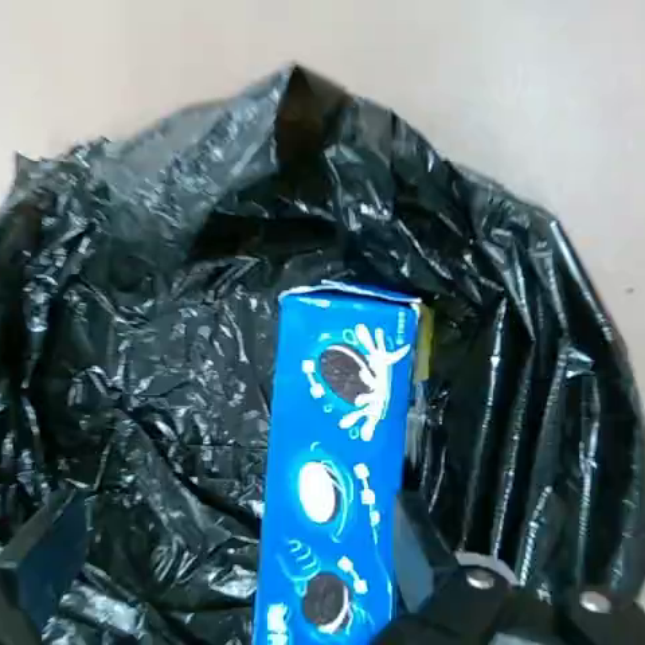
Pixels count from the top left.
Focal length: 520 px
[INFO] the wrinkled black bag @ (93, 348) separation from fingertips (cm): 18.1
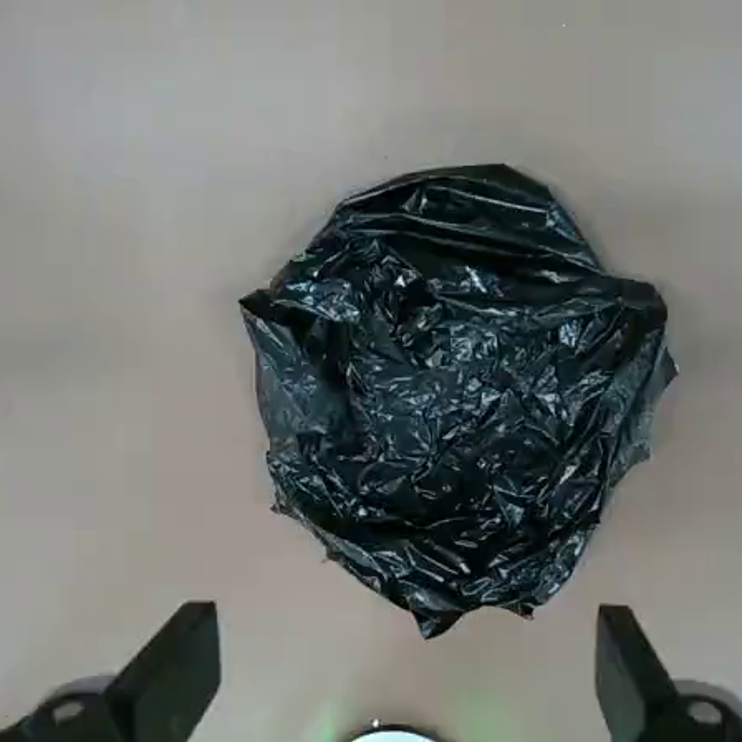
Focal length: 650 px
[INFO] the wrinkled black bag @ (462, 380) separation from fingertips (cm): 39.5
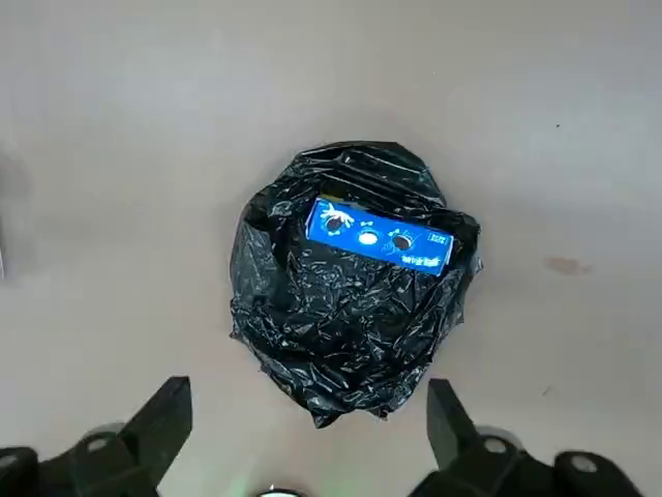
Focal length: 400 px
[INFO] the wrinkled black bag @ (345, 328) separation from fingertips (cm): 43.5
